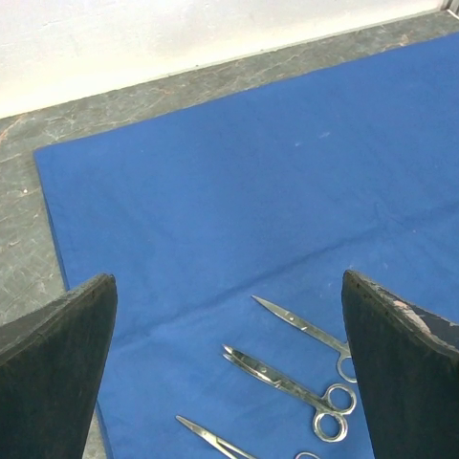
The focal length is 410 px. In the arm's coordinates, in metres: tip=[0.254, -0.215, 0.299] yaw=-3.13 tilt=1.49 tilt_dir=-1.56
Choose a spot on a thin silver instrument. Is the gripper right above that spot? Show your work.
Thin silver instrument: at (205, 432)
Where the gripper would land: (225, 424)
Offset right in the image: about -0.019 m
Offset up in the image: about -0.007 m
Image right, in the arm's axes = (cos(yaw), sin(yaw)) = (cos(-3.13), sin(-3.13)) = (-1.000, -0.012)
Image up, in the arm's axes = (-sin(yaw), cos(yaw)) = (0.012, -1.000)
Move = offset right * image right + offset up * image up = -0.019 * (-1.000, -0.012) + (-0.007) * (0.012, -1.000) = (0.019, 0.007) m
New position = tip + move = (0.254, -0.215) + (0.019, 0.007) = (0.273, -0.208) m
Distance to move = sqrt(0.019^2 + 0.007^2) = 0.02025 m
Lined up (within 0.02 m)? 0.02025 >= 0.02, so no
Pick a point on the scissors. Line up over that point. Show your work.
Scissors: at (245, 360)
Where the gripper would land: (225, 424)
Offset right in the image: about 0.020 m
Offset up in the image: about 0.057 m
Image right, in the arm's axes = (cos(yaw), sin(yaw)) = (cos(-3.13), sin(-3.13)) = (-1.000, -0.012)
Image up, in the arm's axes = (-sin(yaw), cos(yaw)) = (0.012, -1.000)
Move = offset right * image right + offset up * image up = 0.020 * (-1.000, -0.012) + 0.057 * (0.012, -1.000) = (-0.019, -0.057) m
New position = tip + move = (0.254, -0.215) + (-0.019, -0.057) = (0.235, -0.272) m
Distance to move = sqrt((-0.019)^2 + (-0.057)^2) = 0.060 m
Already lined up (within 0.02 m)? 0.060 >= 0.02, so no
